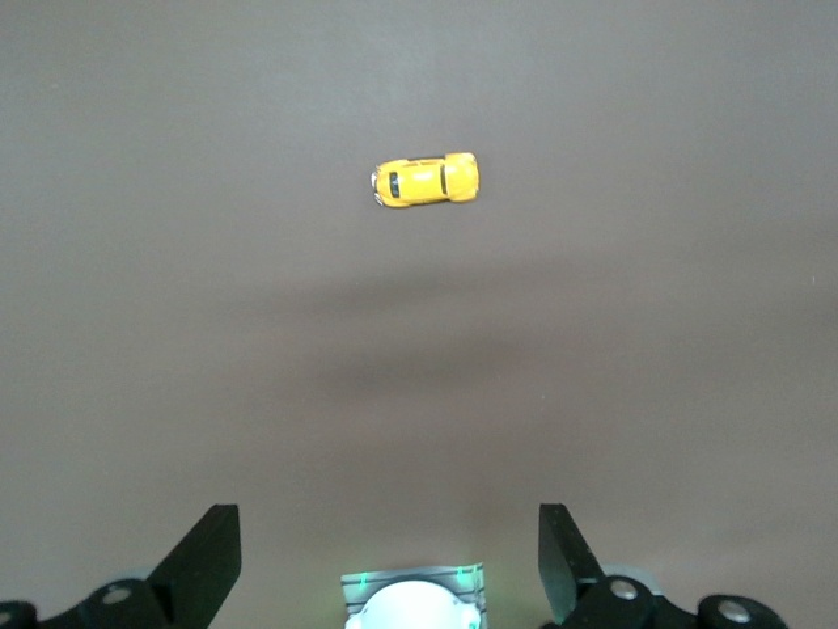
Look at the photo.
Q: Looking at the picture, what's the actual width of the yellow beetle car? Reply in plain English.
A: A gripper closing on the yellow beetle car needs an opening of about 4.4 centimeters.
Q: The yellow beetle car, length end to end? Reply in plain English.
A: The longest side of the yellow beetle car is approximately 10.8 centimeters.
